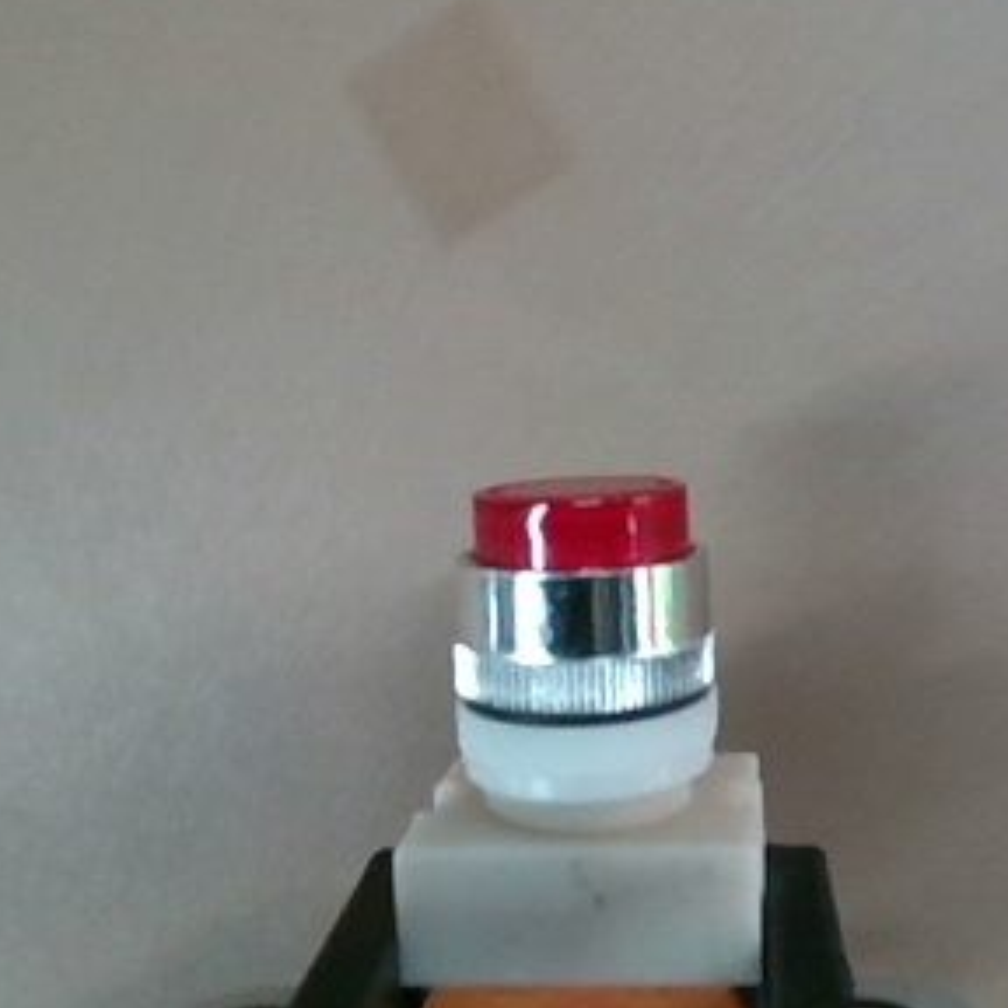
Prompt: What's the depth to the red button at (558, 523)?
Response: About 14.1 cm.

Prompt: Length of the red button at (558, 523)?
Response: About 2.3 cm.

